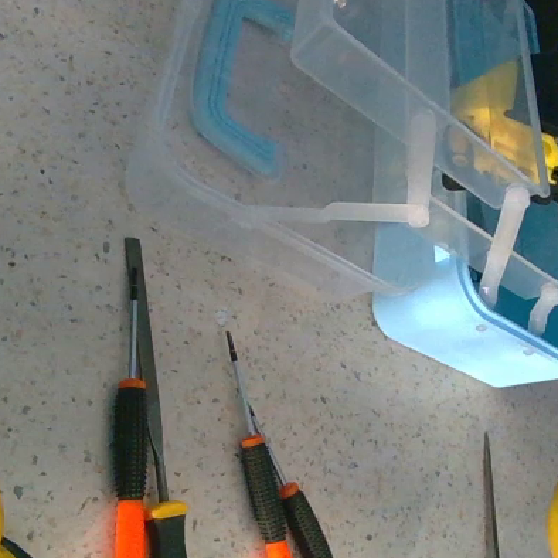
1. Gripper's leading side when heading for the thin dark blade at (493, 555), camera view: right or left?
right
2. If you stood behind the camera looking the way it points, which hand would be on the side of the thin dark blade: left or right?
right
